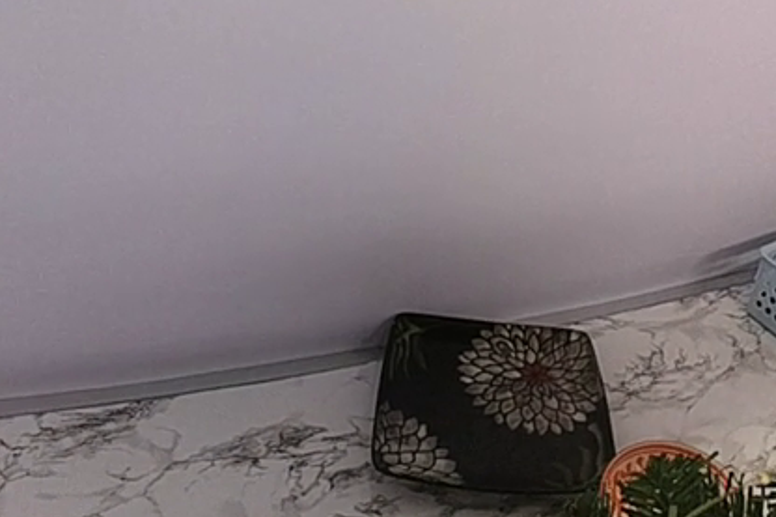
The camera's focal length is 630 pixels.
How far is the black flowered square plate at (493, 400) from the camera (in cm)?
53.1
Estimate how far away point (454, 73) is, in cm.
48.7
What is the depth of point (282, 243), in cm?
50.6
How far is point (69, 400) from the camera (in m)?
0.463
